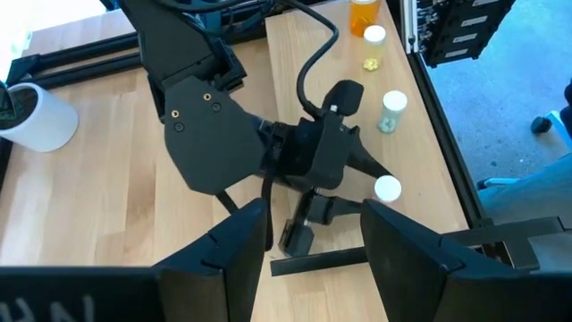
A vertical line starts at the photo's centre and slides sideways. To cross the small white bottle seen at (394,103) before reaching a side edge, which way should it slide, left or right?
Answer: right
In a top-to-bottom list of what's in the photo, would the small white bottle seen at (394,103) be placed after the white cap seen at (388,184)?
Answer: no
